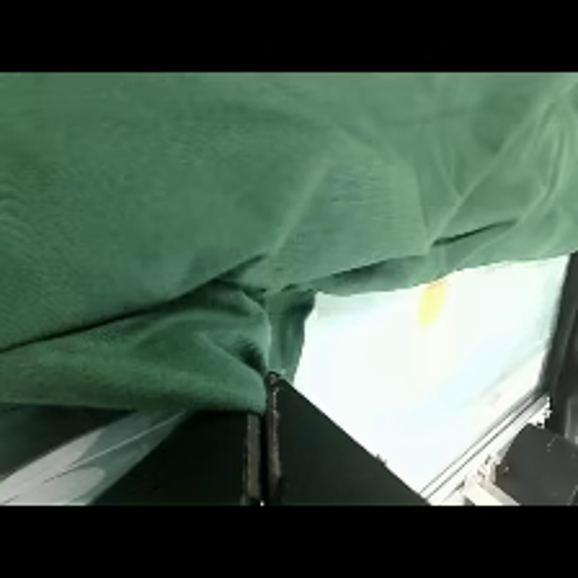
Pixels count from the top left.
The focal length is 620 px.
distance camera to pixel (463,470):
0.57 m
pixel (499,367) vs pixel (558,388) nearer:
pixel (499,367)
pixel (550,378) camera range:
0.70 m
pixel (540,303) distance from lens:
0.60 m
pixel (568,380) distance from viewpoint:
0.69 m
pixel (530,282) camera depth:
0.56 m
